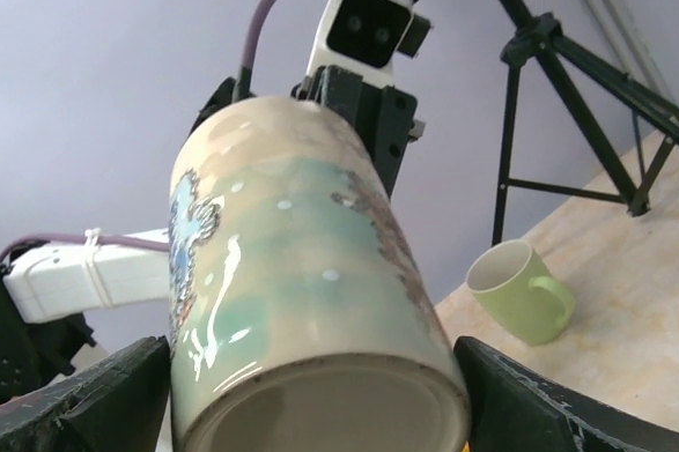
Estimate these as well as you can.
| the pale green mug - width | 7.7 centimeters. |
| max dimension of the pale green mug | 12.2 centimeters. |
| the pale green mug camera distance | 51.6 centimeters. |
